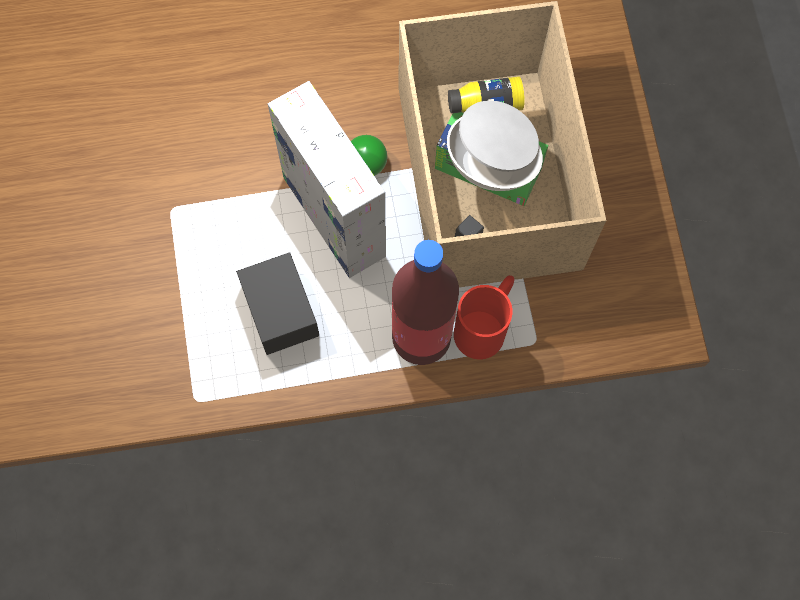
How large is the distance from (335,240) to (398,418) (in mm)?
743

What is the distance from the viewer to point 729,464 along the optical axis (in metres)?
2.087

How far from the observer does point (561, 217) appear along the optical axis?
152.2 centimetres

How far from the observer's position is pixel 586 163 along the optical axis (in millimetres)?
1376

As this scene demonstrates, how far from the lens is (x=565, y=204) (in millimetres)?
1528

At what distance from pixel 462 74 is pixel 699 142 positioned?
0.892 meters

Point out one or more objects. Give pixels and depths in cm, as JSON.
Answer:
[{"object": "bottle", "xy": [424, 306], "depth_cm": 126.4}, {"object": "box", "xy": [278, 303], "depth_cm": 142.4}]

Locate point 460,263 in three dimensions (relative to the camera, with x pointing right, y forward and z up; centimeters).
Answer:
(7.4, 140.5, 4.5)

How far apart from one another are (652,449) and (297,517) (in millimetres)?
657

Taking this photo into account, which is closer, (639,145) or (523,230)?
(523,230)

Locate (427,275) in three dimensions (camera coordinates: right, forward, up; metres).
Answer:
(0.029, 1.207, 0.026)

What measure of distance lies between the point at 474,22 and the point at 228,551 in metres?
1.067

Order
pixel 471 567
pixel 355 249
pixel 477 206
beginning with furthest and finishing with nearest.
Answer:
pixel 471 567
pixel 477 206
pixel 355 249

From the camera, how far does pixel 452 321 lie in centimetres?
134.8

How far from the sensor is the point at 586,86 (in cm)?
158.8

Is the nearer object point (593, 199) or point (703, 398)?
point (593, 199)

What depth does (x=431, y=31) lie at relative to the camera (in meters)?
1.447

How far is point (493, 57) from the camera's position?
153.2 centimetres
